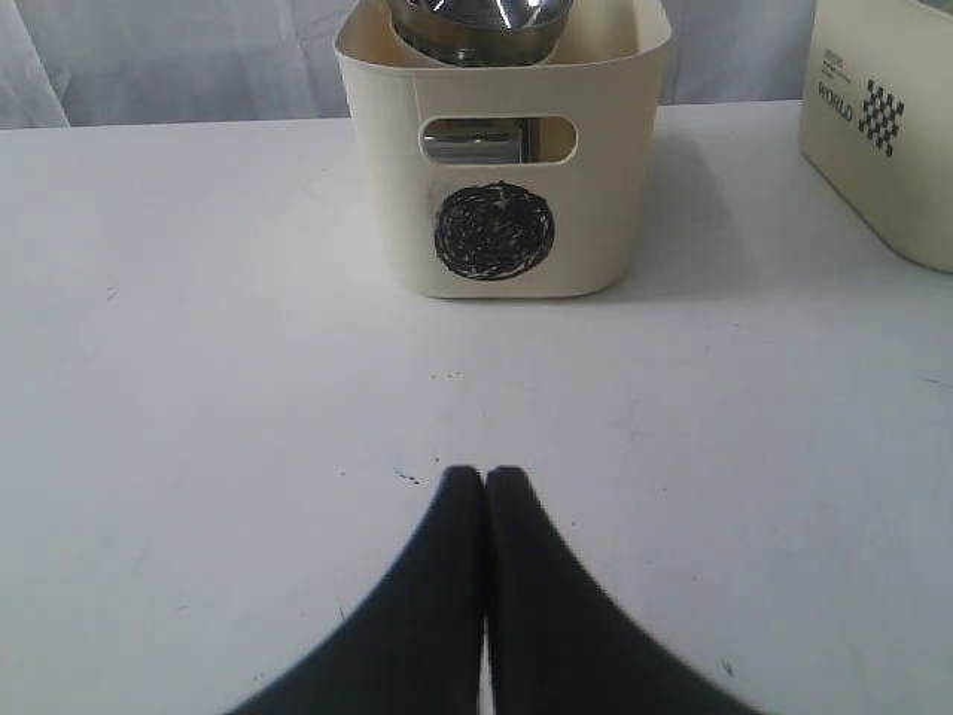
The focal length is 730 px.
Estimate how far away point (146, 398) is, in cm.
38.0
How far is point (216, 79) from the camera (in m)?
0.743
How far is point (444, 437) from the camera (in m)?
0.349
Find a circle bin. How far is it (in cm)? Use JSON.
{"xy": [544, 227], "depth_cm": 40.5}
